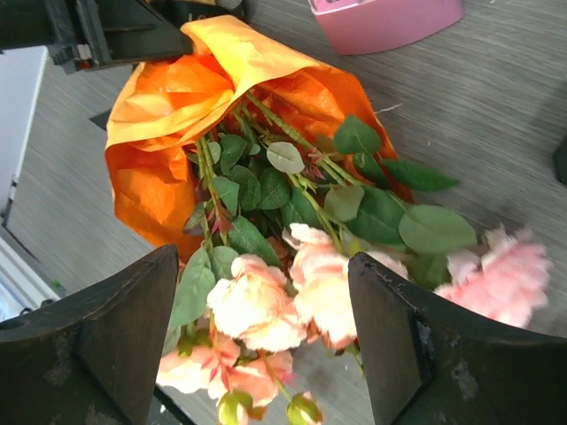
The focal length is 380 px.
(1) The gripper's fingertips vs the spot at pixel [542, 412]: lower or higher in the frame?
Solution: higher
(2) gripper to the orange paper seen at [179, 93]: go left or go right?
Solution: left
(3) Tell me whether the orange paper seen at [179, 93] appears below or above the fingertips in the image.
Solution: above
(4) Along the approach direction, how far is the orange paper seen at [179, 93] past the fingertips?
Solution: 6.9 in
